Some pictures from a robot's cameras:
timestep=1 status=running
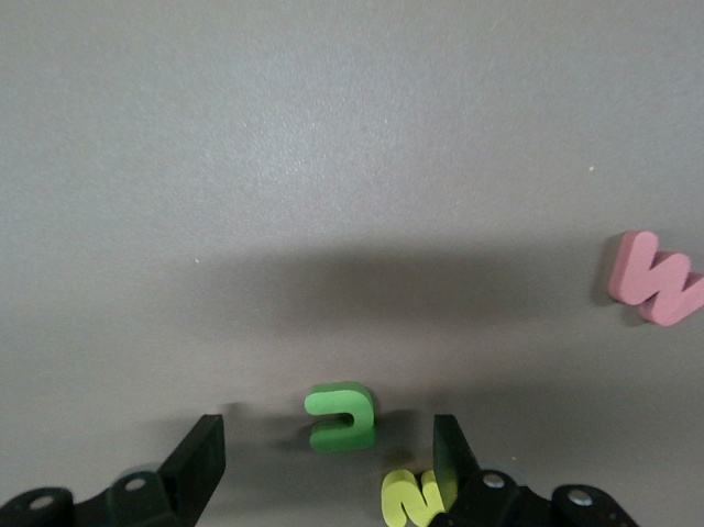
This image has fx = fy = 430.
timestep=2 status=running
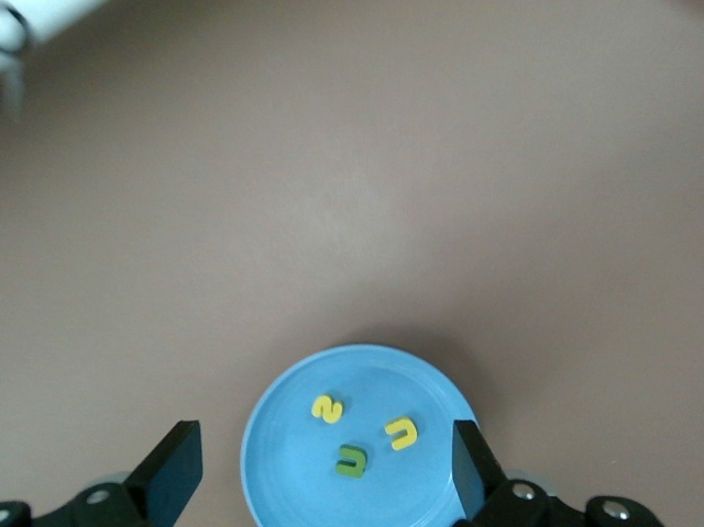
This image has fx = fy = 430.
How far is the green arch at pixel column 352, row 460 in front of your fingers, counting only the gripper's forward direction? around 19 cm
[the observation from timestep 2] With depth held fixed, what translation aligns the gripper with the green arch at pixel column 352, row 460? 1 cm to the right / 12 cm down
